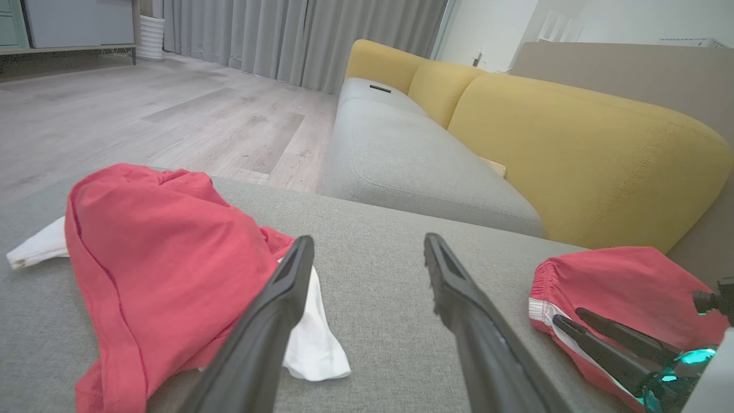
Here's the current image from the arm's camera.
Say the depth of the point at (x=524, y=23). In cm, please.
About 162 cm.
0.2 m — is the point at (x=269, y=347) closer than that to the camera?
Yes
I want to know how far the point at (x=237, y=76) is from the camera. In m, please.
Depth: 2.95 m.
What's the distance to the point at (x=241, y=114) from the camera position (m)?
That's 1.88 m.
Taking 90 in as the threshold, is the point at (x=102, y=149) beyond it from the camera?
No
